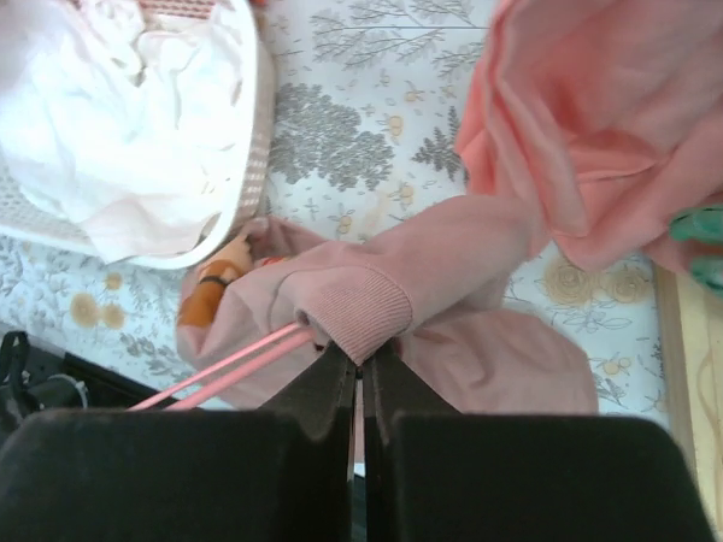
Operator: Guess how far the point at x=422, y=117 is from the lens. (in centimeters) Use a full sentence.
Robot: The estimated depth of the point at x=422, y=117 from the camera is 40.0cm.
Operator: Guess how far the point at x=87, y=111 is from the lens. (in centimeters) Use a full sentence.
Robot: The estimated depth of the point at x=87, y=111 from the camera is 43.6cm.
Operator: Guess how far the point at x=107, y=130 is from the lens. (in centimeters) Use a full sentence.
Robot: The estimated depth of the point at x=107, y=130 from the camera is 43.6cm.
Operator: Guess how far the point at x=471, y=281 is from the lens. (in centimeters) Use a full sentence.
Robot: The estimated depth of the point at x=471, y=281 from the camera is 14.3cm.
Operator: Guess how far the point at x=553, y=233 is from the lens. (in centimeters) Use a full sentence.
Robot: The estimated depth of the point at x=553, y=233 from the camera is 36.8cm.
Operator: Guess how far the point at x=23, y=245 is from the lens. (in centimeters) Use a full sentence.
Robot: The estimated depth of the point at x=23, y=245 from the camera is 54.7cm.
